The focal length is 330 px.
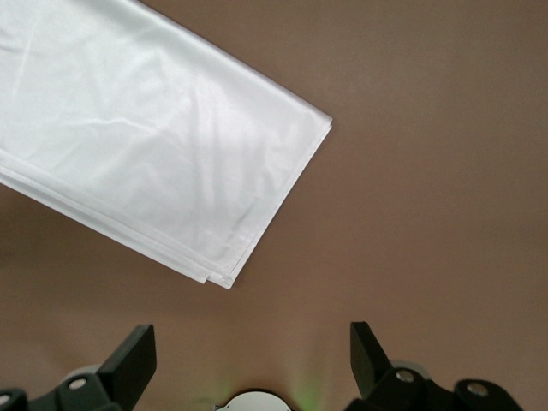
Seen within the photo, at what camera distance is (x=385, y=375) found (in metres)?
0.11

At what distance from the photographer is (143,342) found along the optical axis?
0.448 ft

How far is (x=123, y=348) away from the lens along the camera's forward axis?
0.412 ft
